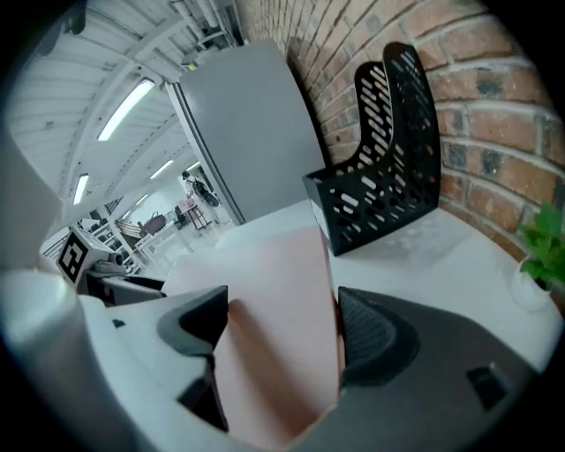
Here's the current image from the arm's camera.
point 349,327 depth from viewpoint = 6.2 cm
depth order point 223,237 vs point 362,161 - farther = point 223,237
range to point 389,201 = 17.2 cm
